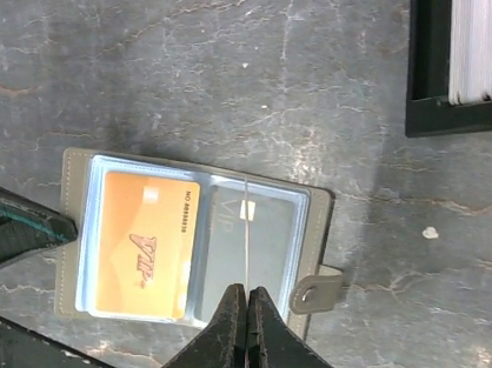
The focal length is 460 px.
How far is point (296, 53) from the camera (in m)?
0.246
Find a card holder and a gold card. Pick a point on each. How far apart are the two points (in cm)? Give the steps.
Card holder: pixel (304, 288), depth ~ 24.7 cm
Gold card: pixel (150, 213), depth ~ 26.7 cm
Difference in the image plane ~ 9.6 cm
Depth difference = 26.7 - 24.7 = 2.0 cm
Total distance = sqrt(difference in the image plane**2 + depth difference**2) = sqrt(9.6**2 + 2.0**2) = 9.8 cm
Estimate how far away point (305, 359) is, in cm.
8.8
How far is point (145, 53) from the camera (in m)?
0.283
